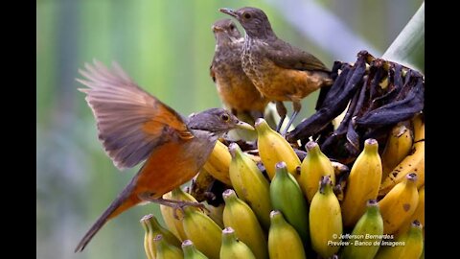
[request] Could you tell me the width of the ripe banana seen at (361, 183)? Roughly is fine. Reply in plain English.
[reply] Looks like 3 centimeters.
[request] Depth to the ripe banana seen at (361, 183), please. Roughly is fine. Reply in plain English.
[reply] Close to 120 centimeters.
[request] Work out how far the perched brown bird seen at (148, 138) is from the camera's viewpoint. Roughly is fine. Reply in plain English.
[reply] It's roughly 119 centimeters from the lens.
